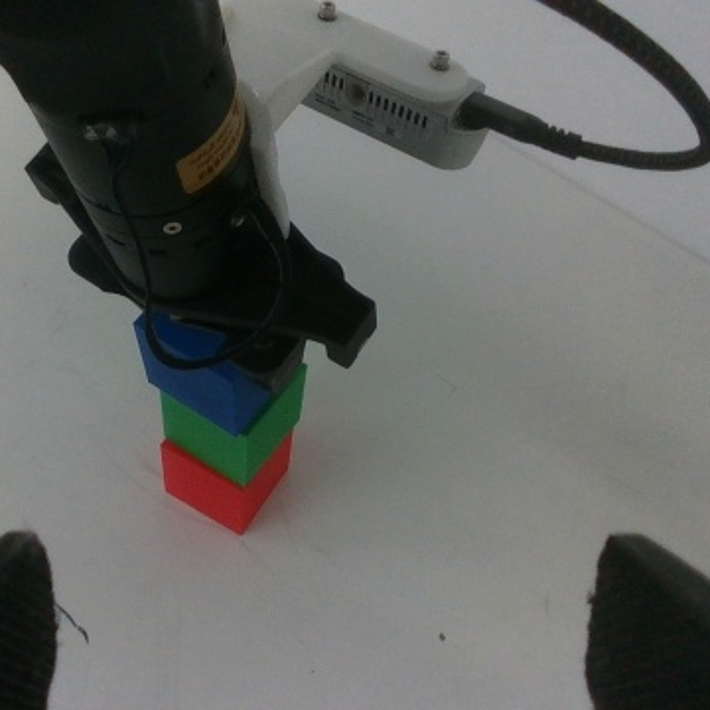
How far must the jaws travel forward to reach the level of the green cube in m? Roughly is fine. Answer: The approach-axis offset between the TCP and the green cube is 0.27 m.
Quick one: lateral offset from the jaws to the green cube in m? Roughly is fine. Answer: I need to move sideways to line up with the green cube, and the move is 0.03 m left.
